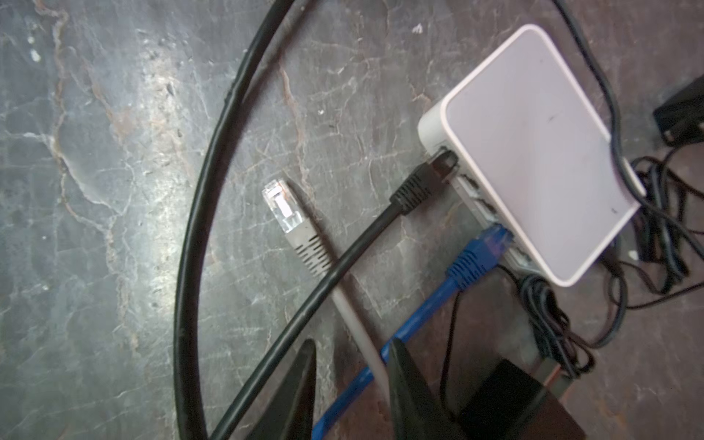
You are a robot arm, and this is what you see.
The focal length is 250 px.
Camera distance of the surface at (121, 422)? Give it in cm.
10.5
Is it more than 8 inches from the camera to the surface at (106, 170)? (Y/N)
N
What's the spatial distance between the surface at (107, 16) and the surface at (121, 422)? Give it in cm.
16.2
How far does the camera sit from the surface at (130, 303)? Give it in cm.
10.6
